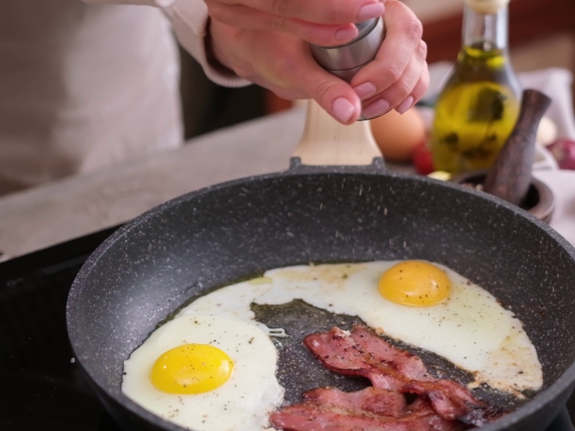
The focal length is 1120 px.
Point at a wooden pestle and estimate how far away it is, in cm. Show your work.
Location: (517, 152)
Endpoints: (502, 198), (537, 90)
Apparent size = √((537 − 502)² + (198 − 90)²) = 114 px
Physical size ≈ 7.2 cm
Depth = focal length × physical size / apparent size = 1120 × 7.2 / 114 = 70.7 cm
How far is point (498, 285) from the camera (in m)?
0.690
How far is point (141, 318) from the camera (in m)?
0.661
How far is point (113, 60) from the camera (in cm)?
88.1
